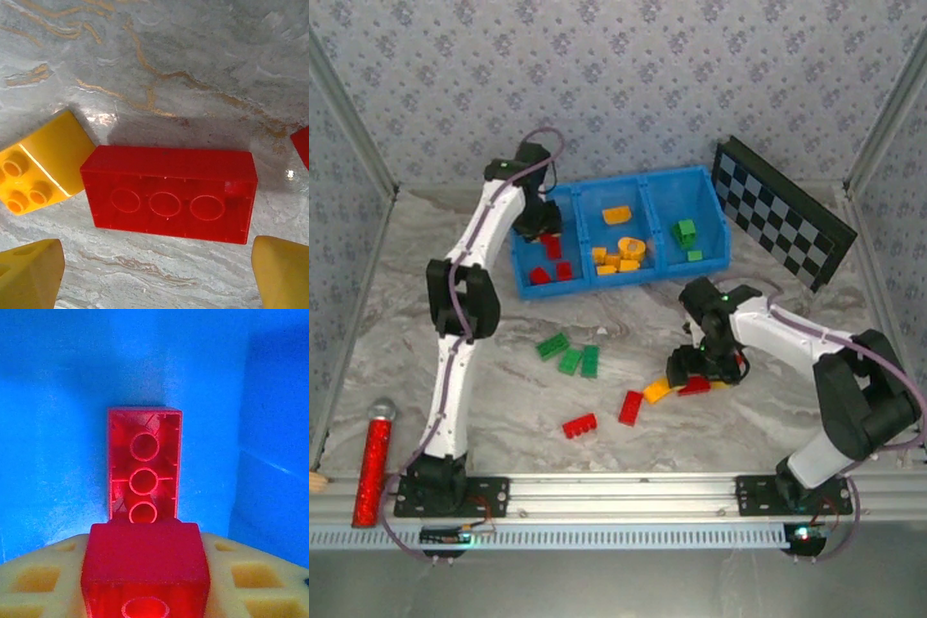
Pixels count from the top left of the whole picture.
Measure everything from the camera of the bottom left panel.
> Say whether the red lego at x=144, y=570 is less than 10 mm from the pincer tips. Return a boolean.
false
